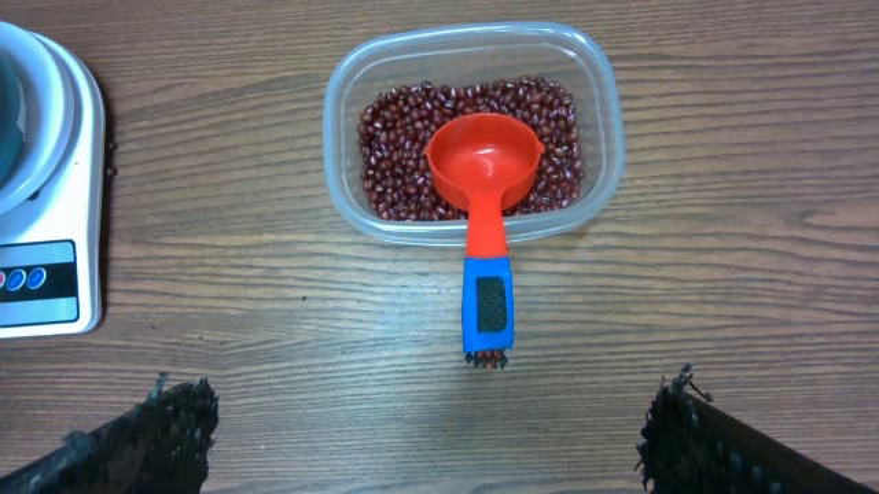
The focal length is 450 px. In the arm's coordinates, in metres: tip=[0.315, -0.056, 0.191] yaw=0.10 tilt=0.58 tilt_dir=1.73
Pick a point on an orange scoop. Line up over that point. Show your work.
Orange scoop: pixel (484, 150)
Where the gripper would land: (449, 343)
Gap right in the picture ≈ 0.022 m
Gap up in the picture ≈ 0.122 m
Picture right, in the arm's axes = (cos(yaw), sin(yaw)) = (cos(0.10), sin(0.10)) = (0.995, 0.100)
Picture up, in the arm's axes = (-sin(yaw), cos(yaw)) = (-0.100, 0.995)
Move = gap right × picture right + gap up × picture up = 0.022 × (0.995, 0.100) + 0.122 × (-0.100, 0.995) = (0.010, 0.124) m
Goal = tip + move = (0.315, -0.056) + (0.010, 0.124) = (0.325, 0.068) m
Distance to move = √(0.010² + 0.124²) = 0.124 m
Lined up before moving (within 0.02 m)? 0.124 ≥ 0.02, so no
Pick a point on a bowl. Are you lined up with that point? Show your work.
Bowl: pixel (456, 55)
Where the gripper would land: (449, 343)
Gap right in the picture ≈ 0.006 m
Gap up in the picture ≈ 0.166 m
Picture right, in the arm's axes = (cos(yaw), sin(yaw)) = (cos(0.10), sin(0.10)) = (0.995, 0.100)
Picture up, in the arm's axes = (-sin(yaw), cos(yaw)) = (-0.100, 0.995)
Move = gap right × picture right + gap up × picture up = 0.006 × (0.995, 0.100) + 0.166 × (-0.100, 0.995) = (-0.011, 0.166) m
Goal = tip + move = (0.315, -0.056) + (-0.011, 0.166) = (0.304, 0.110) m
Distance to move = √((-0.011)² + 0.166²) = 0.166 m
Lined up (within 0.02 m)? 0.166 ≥ 0.02, so no
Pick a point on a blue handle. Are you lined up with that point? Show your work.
Blue handle: pixel (486, 306)
Where the gripper would land: (449, 343)
Gap right in the picture ≈ 0.018 m
Gap up in the picture ≈ 0.023 m
Picture right, in the arm's axes = (cos(yaw), sin(yaw)) = (cos(0.10), sin(0.10)) = (0.995, 0.100)
Picture up, in the arm's axes = (-sin(yaw), cos(yaw)) = (-0.100, 0.995)
Move = gap right × picture right + gap up × picture up = 0.018 × (0.995, 0.100) + 0.023 × (-0.100, 0.995) = (0.016, 0.025) m
Goal = tip + move = (0.315, -0.056) + (0.016, 0.025) = (0.331, -0.031) m
Distance to move = √(0.016² + 0.025²) = 0.030 m
Lined up (within 0.02 m)? 0.030 ≥ 0.02, so no
